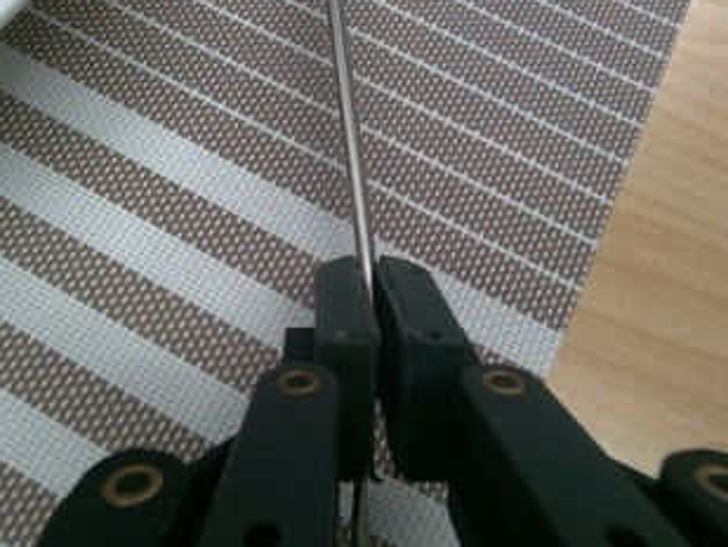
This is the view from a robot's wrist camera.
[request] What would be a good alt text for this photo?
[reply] A black gripper closes around a thin metal rod above a striped mat on a wooden surface.
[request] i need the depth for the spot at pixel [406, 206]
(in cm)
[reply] 12.4
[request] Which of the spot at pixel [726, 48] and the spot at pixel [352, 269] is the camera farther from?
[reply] spot at pixel [726, 48]
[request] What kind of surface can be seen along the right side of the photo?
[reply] A light-coloured wooden surface can be seen along the right side.
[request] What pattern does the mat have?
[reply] The mat has brown and white stripes, some wide and some thin.
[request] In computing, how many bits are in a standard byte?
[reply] Eight bits
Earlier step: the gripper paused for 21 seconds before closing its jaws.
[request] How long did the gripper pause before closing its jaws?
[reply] It paused for 21 seconds.
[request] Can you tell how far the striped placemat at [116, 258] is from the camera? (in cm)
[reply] 11.0
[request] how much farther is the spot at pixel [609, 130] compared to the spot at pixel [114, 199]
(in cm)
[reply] 2.5
